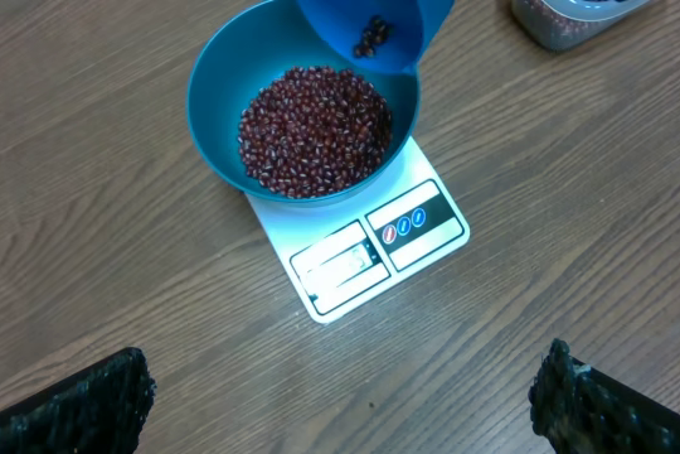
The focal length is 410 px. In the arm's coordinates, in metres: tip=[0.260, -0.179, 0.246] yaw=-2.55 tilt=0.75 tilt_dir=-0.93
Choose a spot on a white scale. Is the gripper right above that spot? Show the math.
White scale: pixel (353, 245)
Spot straight below the gripper: (361, 357)
Offset right in the picture ≈ -0.007 m
Offset up in the picture ≈ 0.090 m
Picture right, in the arm's axes = (cos(yaw), sin(yaw)) = (cos(-2.55), sin(-2.55)) = (-0.830, -0.558)
Picture up, in the arm's axes = (-sin(yaw), cos(yaw)) = (0.558, -0.830)
Move = offset right × picture right + offset up × picture up = -0.007 × (-0.830, -0.558) + 0.090 × (0.558, -0.830) = (0.056, -0.071) m
Target = tip + move = (0.260, -0.179) + (0.056, -0.071) = (0.316, -0.250) m
Distance to move = √(0.056² + (-0.071)²) = 0.090 m
Lined up (within 0.02 m)? 0.090 ≥ 0.02, so no
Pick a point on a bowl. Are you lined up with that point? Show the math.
Bowl: pixel (266, 43)
Spot straight below the gripper: (361, 357)
Offset right in the picture ≈ -0.077 m
Offset up in the picture ≈ 0.246 m
Picture right, in the arm's axes = (cos(yaw), sin(yaw)) = (cos(-2.55), sin(-2.55)) = (-0.830, -0.558)
Picture up, in the arm's axes = (-sin(yaw), cos(yaw)) = (0.558, -0.830)
Move = offset right × picture right + offset up × picture up = -0.077 × (-0.830, -0.558) + 0.246 × (0.558, -0.830) = (0.201, -0.161) m
Target = tip + move = (0.260, -0.179) + (0.201, -0.161) = (0.461, -0.340) m
Distance to move = √(0.201² + (-0.161)²) = 0.258 m
Lined up (within 0.02 m)? 0.258 ≥ 0.02, so no
